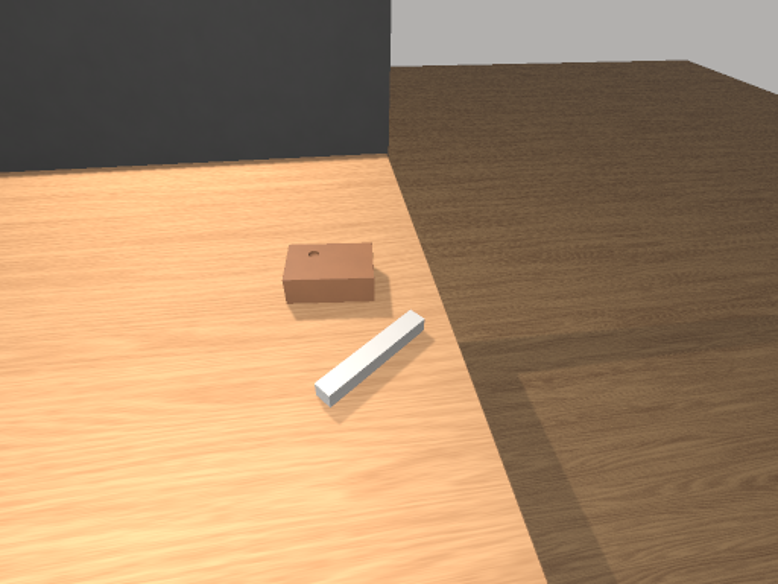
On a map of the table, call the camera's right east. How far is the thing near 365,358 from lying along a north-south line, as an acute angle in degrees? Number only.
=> 42
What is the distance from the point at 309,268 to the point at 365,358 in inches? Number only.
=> 7
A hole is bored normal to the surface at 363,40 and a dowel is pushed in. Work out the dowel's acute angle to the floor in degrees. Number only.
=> 0
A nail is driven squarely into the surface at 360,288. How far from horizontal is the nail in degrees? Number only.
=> 0
